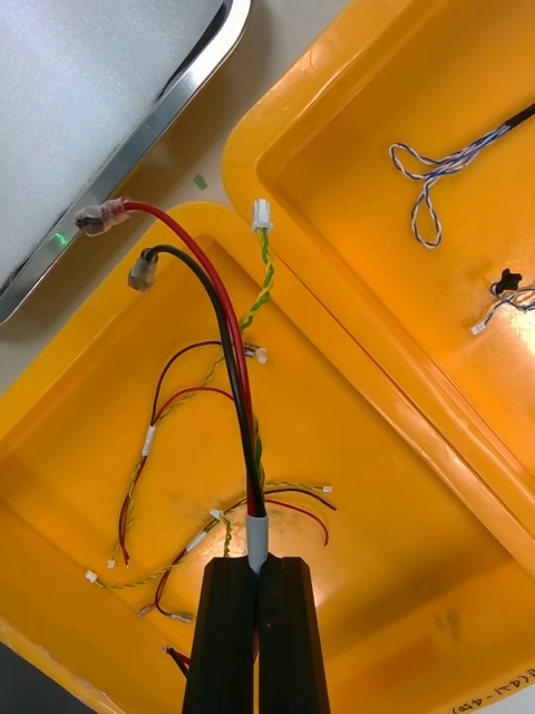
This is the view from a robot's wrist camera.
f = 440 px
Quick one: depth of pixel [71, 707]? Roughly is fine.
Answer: That's 38cm.
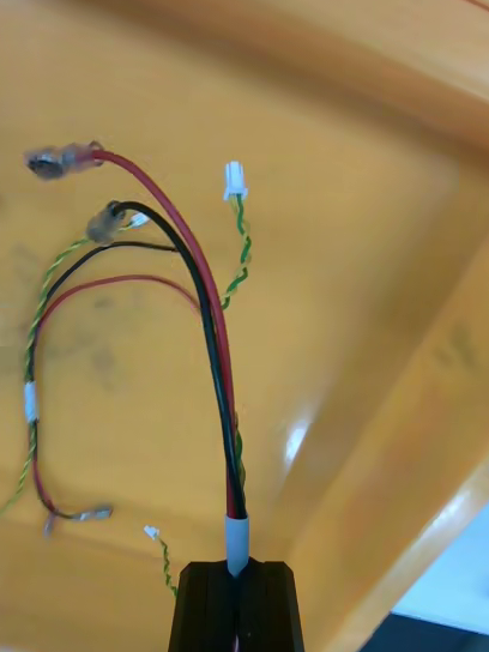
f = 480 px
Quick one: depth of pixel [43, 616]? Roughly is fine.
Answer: That's 23cm.
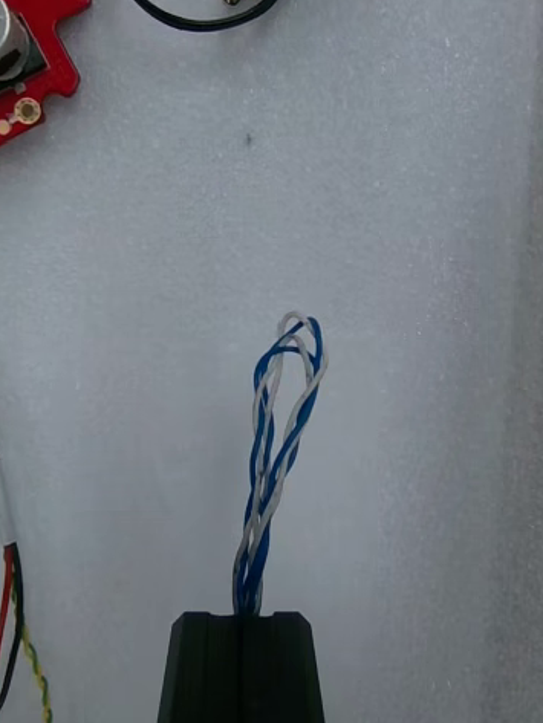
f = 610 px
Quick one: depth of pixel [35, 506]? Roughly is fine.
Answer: That's 16cm.
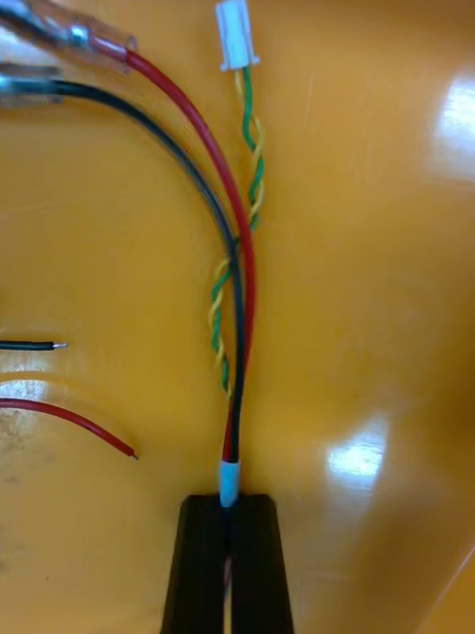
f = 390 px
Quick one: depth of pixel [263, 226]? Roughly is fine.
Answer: That's 7cm.
